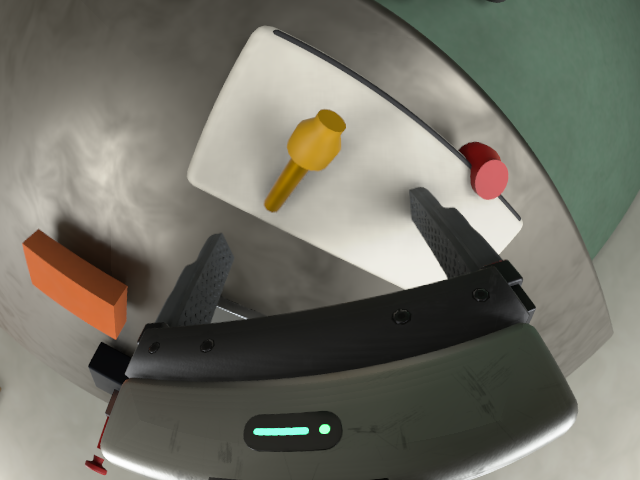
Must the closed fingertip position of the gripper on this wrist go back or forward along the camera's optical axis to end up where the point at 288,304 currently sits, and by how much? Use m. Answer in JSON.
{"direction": "forward", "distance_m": 0.101}

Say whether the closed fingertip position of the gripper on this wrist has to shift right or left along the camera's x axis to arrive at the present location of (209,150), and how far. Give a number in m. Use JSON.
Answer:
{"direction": "left", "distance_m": 0.057}

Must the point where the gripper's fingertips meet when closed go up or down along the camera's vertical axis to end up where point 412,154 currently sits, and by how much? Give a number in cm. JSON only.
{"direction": "up", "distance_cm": 3.7}

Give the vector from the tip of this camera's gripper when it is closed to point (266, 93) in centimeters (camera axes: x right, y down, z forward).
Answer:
(-2.4, -6.3, -3.8)

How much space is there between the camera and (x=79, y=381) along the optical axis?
445 mm

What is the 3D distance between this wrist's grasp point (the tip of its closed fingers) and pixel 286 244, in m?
0.07

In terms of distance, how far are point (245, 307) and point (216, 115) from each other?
7.39 inches

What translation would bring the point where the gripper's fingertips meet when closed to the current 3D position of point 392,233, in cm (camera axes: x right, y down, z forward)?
(4.7, 0.5, 0.7)

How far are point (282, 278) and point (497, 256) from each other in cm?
18.4

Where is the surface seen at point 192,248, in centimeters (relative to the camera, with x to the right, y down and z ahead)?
(-11.2, 0.7, 21.5)

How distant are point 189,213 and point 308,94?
138 mm

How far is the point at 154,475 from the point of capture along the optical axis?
33 millimetres

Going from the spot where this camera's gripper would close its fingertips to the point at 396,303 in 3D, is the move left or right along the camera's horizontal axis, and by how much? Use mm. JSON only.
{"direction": "right", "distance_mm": 21}

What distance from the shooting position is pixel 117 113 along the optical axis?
0.483ft

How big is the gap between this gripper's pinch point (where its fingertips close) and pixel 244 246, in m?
0.09

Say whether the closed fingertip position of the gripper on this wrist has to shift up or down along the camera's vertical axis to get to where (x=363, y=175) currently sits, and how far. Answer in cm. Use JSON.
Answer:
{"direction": "up", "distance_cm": 2.6}

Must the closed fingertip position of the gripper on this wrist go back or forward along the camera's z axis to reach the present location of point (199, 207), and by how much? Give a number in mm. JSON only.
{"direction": "forward", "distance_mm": 42}

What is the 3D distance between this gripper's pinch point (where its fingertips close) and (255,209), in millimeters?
36

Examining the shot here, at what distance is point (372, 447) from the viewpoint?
3.4 cm

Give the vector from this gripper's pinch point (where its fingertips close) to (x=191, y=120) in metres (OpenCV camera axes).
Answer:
(-0.087, -0.075, 0.006)
